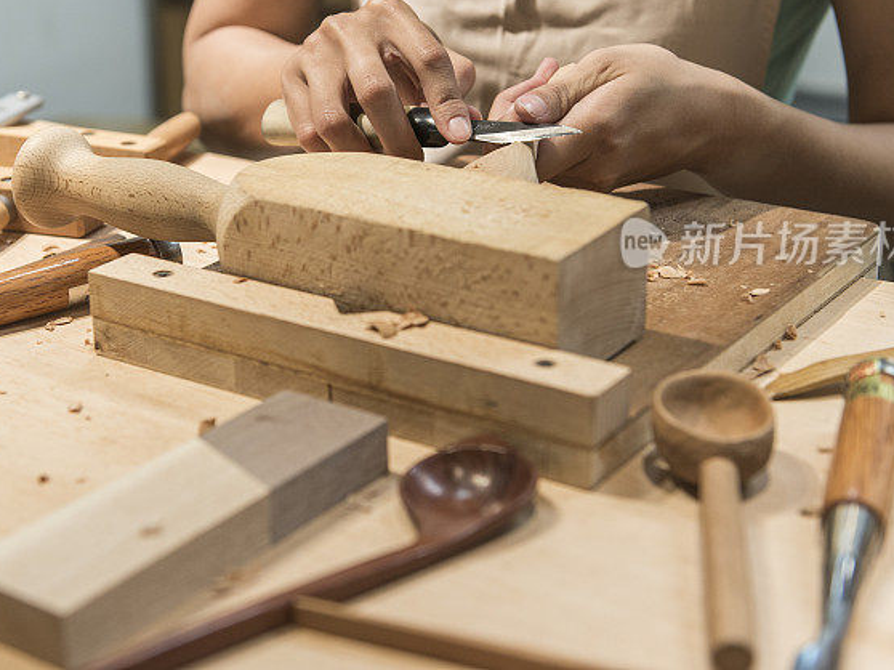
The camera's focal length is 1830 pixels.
What is the distance between the camera and the small wood block @ [364, 348]? In cm, please. Roughly is fine. Number only.
82
Could you estimate how far the surface at [63, 467] is from the camera? In cm, please. Roughly is fine. Number only.
80
Roughly how far is the small wood block @ [364, 348] from the surface at [63, 467] in the actual scene? In cm, please. Roughly is fine. Number only.
14
the depth at the surface at [579, 295]? In cm, please. Roughly is fine. Number only.
81
What depth would a depth sensor at the camera report for the surface at [575, 454]? In cm, please. Roughly is fine. Number only.
78
Check whether the distance from the camera to the surface at [521, 348] is below 200 centimeters. (yes/no)
yes
